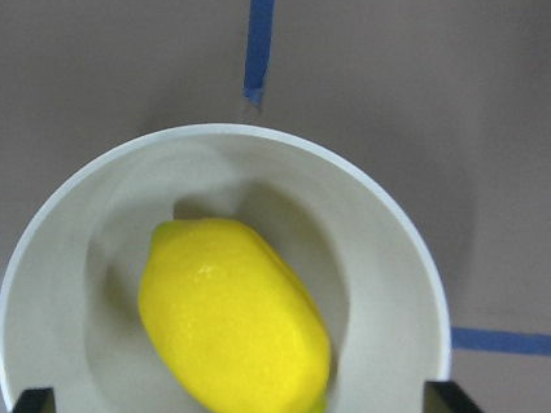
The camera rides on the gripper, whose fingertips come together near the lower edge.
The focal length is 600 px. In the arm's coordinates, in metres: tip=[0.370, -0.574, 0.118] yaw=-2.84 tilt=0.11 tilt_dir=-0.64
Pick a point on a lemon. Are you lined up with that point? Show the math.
Lemon: at (234, 321)
Spot straight below the gripper: (235, 341)
Error right in the image ≈ 0.000 m
Error up in the image ≈ 0.006 m
Image right, in the arm's axes = (cos(yaw), sin(yaw)) = (cos(-2.84), sin(-2.84)) = (-0.955, -0.297)
Image up, in the arm's axes = (-sin(yaw), cos(yaw)) = (0.297, -0.955)
Move = error right × image right + error up × image up = 0.000 × (-0.955, -0.297) + 0.006 × (0.297, -0.955) = (0.002, -0.006) m
New position = tip + move = (0.370, -0.574) + (0.002, -0.006) = (0.372, -0.580) m
Length of the move = √(0.002² + (-0.006)²) = 0.006 m
Lined up (within 0.02 m)? 0.006 < 0.02, so yes
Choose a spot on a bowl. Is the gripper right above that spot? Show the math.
Bowl: at (221, 136)
Spot straight below the gripper: (235, 341)
Error right in the image ≈ -0.003 m
Error up in the image ≈ 0.071 m
Image right, in the arm's axes = (cos(yaw), sin(yaw)) = (cos(-2.84), sin(-2.84)) = (-0.955, -0.297)
Image up, in the arm's axes = (-sin(yaw), cos(yaw)) = (0.297, -0.955)
Move = error right × image right + error up × image up = -0.003 × (-0.955, -0.297) + 0.071 × (0.297, -0.955) = (0.024, -0.067) m
New position = tip + move = (0.370, -0.574) + (0.024, -0.067) = (0.394, -0.641) m
Length of the move = √(0.024² + (-0.067)²) = 0.071 m
Lined up (within 0.02 m)? 0.071 ≥ 0.02, so no
